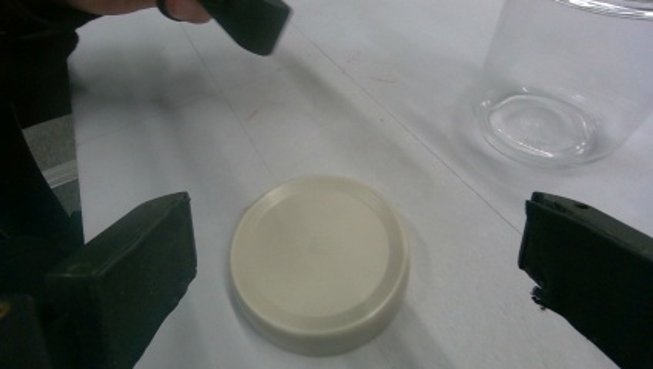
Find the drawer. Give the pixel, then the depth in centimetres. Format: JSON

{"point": null, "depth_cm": null}

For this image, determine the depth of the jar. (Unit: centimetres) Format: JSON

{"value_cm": 23.9}

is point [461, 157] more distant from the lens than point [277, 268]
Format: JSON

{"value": true}

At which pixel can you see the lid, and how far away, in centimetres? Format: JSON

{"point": [319, 262], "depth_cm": 14.6}

